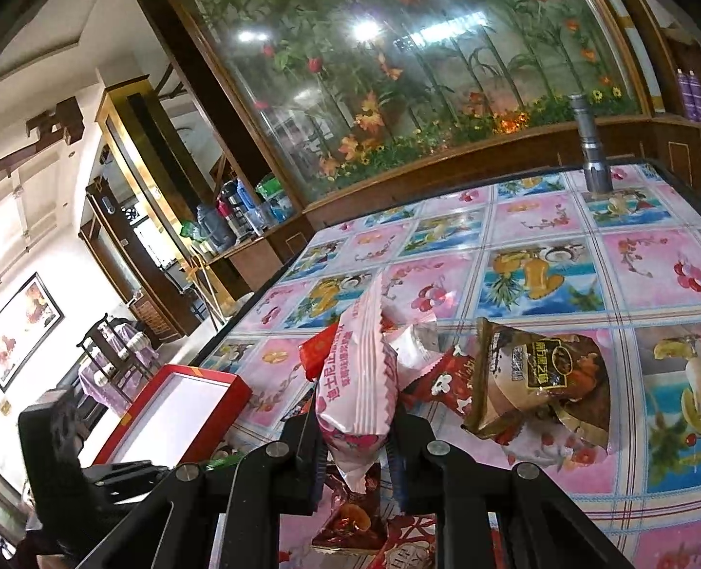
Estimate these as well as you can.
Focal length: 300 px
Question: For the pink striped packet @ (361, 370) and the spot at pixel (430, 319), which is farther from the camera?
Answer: The spot at pixel (430, 319)

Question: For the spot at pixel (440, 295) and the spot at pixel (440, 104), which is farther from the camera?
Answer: The spot at pixel (440, 104)

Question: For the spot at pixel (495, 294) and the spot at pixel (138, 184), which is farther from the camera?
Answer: The spot at pixel (138, 184)

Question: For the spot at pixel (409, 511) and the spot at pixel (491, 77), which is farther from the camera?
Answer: The spot at pixel (491, 77)

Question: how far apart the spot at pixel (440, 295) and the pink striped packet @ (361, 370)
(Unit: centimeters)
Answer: 23.6 cm

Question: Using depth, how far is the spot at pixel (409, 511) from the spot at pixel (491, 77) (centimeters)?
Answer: 136.9 cm

